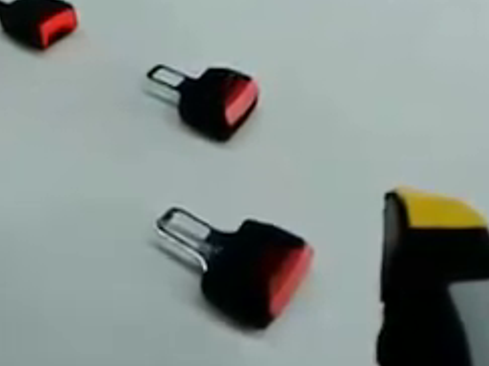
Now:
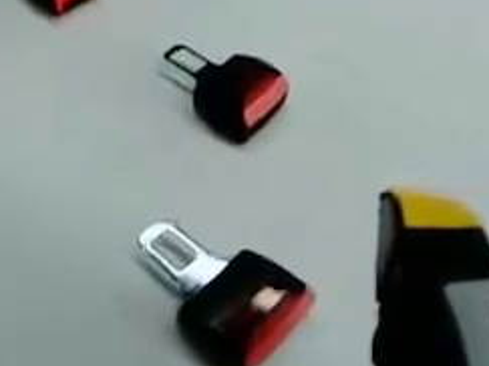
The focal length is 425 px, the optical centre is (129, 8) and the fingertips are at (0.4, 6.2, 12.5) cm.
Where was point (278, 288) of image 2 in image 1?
[282, 247]
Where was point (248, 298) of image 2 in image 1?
[258, 259]
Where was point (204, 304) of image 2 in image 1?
[221, 270]
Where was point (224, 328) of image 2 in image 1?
[242, 287]
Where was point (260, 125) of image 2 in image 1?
[240, 123]
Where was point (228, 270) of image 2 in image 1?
[237, 238]
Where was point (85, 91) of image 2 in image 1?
[79, 112]
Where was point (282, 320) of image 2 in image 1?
[290, 275]
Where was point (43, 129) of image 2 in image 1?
[46, 148]
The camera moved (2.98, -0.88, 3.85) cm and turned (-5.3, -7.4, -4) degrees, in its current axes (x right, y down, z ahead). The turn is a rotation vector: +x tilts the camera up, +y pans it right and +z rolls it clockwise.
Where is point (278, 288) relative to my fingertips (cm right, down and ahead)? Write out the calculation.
In image 1: (282, 247)
Lens distortion: too large to triangulate
Estimated depth ~ 14.4 cm
Right of the camera ~ 6.3 cm
Down from the camera ~ 11.9 cm
From the fingertips = (right, down, depth) - fingertips = (6.3, 11.9, 14.4) - (0.4, 6.2, 12.5) = (5.9, 5.7, 1.9) cm
Between the fingers? no
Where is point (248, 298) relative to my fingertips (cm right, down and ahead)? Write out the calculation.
In image 1: (258, 259)
Lens distortion: too large to triangulate
Estimated depth ~ 14.3 cm
Right of the camera ~ 5.0 cm
Down from the camera ~ 12.2 cm
From the fingertips = (right, down, depth) - fingertips = (5.0, 12.2, 14.3) - (0.4, 6.2, 12.5) = (4.6, 6.0, 1.8) cm
Between the fingers? no
